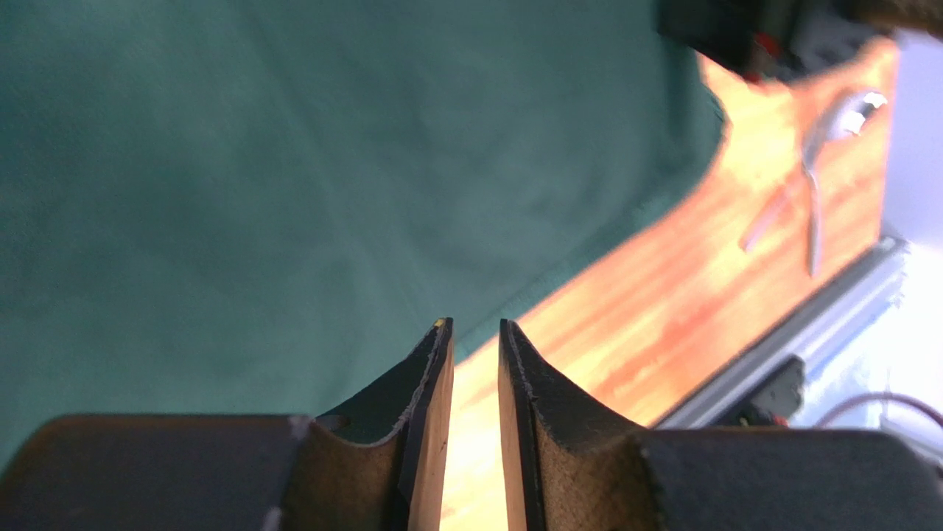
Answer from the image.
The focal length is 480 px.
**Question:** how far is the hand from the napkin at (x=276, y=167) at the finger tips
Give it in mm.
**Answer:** 111 millimetres.

